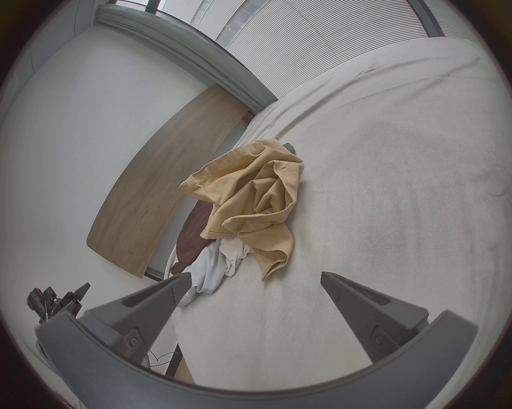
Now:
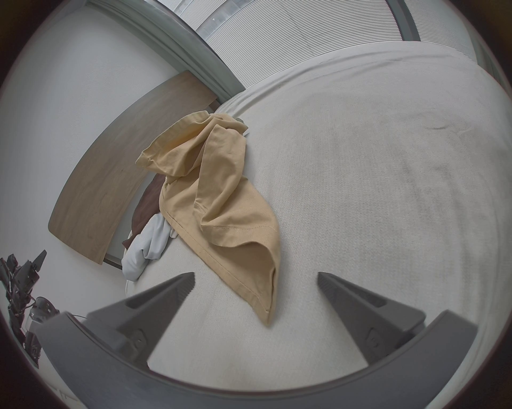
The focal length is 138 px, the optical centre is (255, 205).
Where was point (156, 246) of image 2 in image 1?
[211, 282]
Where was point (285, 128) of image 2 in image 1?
[352, 168]
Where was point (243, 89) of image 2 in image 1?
[275, 98]
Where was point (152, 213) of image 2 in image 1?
[202, 244]
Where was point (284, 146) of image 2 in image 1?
[358, 197]
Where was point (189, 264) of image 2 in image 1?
[255, 313]
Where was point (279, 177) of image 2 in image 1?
[358, 241]
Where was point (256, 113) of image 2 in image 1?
[305, 136]
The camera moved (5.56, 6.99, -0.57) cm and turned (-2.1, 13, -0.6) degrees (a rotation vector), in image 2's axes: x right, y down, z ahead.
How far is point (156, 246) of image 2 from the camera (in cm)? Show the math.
In image 1: (211, 282)
Lens distortion: too large to triangulate
Depth by eye ≈ 25.6 cm
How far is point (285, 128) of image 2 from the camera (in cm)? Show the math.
In image 1: (352, 168)
Lens distortion: too large to triangulate
Depth by eye ≈ 21.6 cm
